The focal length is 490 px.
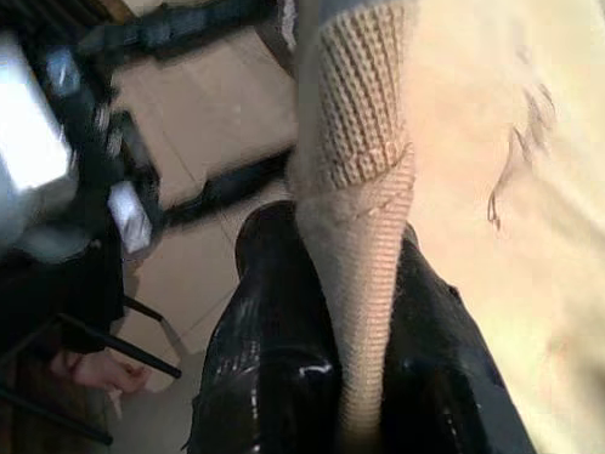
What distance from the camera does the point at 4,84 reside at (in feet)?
0.336

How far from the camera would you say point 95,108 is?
153mm

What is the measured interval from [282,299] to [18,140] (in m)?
0.073

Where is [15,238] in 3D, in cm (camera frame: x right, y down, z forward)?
(-6.4, 0.3, 11.1)

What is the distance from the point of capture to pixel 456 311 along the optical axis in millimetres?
63

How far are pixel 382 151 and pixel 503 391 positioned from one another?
0.104 ft

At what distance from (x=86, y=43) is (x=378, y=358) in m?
0.144

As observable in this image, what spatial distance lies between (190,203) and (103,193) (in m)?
0.035

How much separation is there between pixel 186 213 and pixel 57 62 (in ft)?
0.204

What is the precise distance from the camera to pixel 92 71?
15.7 cm

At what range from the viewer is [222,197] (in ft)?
0.603

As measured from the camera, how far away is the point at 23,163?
10.1cm

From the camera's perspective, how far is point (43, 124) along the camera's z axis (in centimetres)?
10.4

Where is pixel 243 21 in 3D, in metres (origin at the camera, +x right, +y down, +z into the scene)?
(-0.022, -0.078, 0.187)

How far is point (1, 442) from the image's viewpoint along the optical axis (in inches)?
36.10

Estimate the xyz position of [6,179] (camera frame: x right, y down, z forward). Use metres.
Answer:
(-0.059, -0.010, 0.099)

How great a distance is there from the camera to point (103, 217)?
15.5 centimetres
